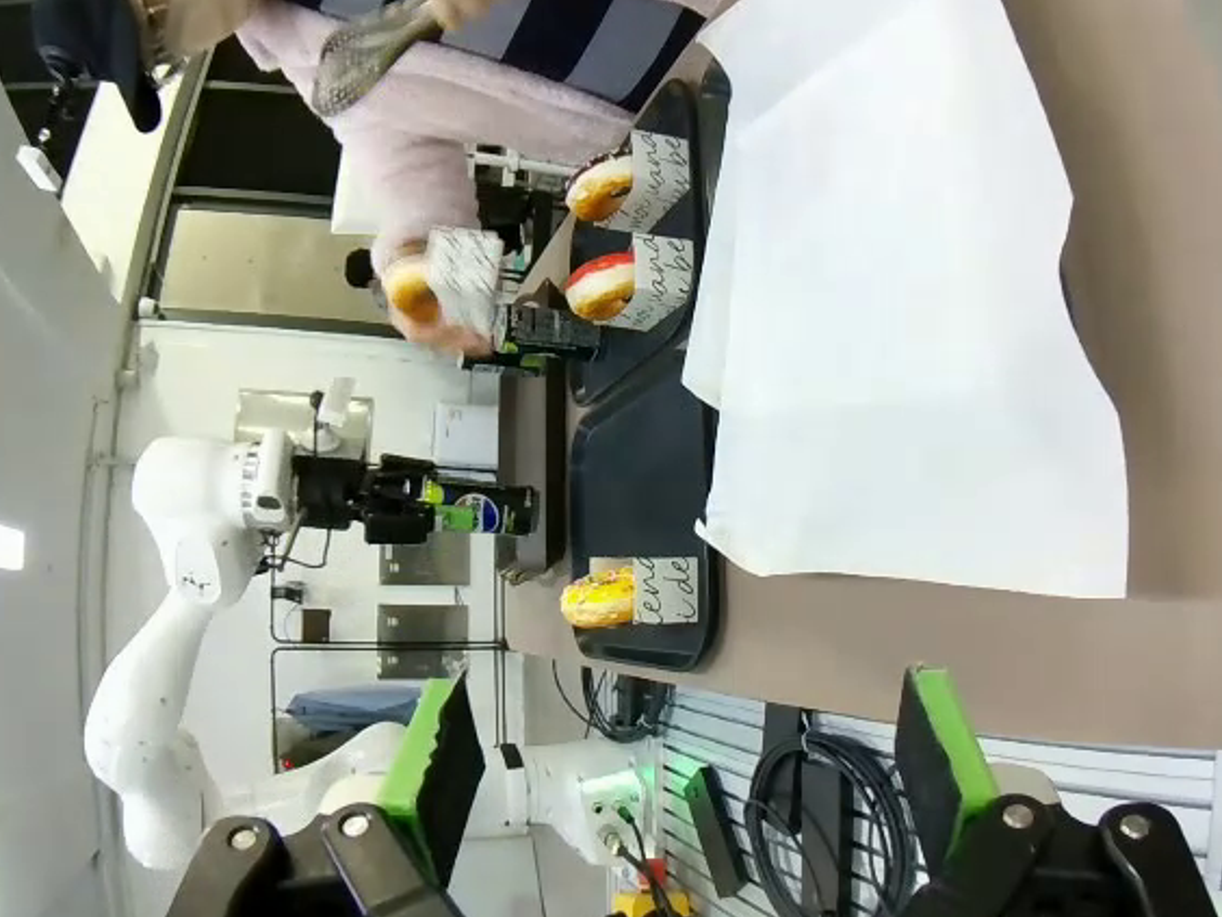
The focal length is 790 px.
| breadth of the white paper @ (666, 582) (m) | 0.047 |
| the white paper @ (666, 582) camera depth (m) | 0.600 |
